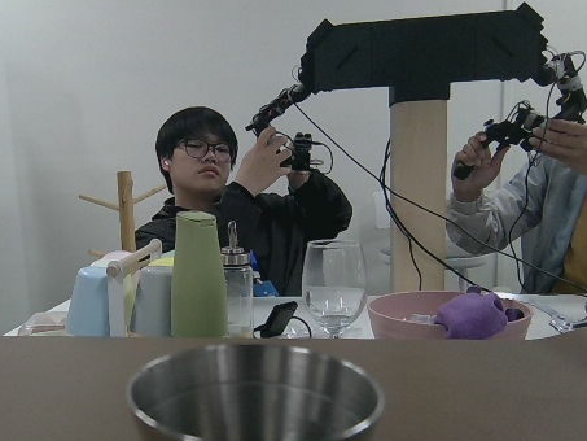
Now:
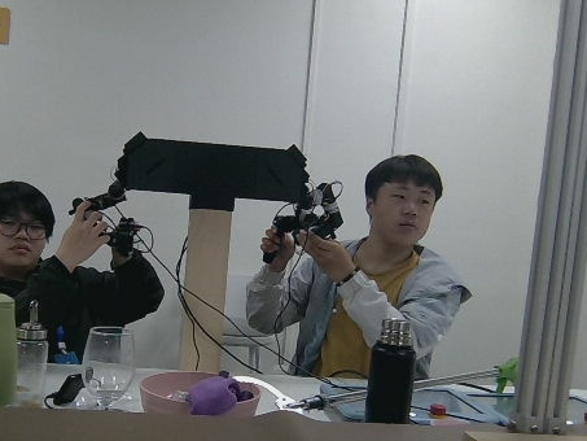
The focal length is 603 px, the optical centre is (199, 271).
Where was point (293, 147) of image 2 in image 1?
[523, 6]
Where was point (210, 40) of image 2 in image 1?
out of view
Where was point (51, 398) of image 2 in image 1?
[258, 331]
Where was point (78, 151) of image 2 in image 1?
[243, 75]
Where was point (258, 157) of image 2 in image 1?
[478, 24]
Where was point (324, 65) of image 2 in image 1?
out of view
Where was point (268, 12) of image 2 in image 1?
out of view
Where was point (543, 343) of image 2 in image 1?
out of view
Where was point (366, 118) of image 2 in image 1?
out of view
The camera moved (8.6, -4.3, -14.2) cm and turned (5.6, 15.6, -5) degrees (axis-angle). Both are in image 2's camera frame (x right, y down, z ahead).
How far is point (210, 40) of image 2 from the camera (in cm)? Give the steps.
Match in image 1: out of view, so can't triangulate
Estimated depth ≈ 261.2 cm
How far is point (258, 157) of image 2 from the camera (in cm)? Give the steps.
Match in image 1: (478, 24)
Lens distortion: small
With the camera's turn undone = (478, 24) rotated by (-5.6, -15.6, 5) degrees = (307, 123)
Parallax in x = 307 - 258 = 49 px
Pixels from centre = 307 - 199 = 108 px
Depth = (focal length × move right - pixels from centre × move ahead) / parallax = (603 × 8.6 - 108 × (-14.2)) / 49 = (5185.8 - (-1533.6)) / 49 = 6719.4 / 49 = 137.1 cm
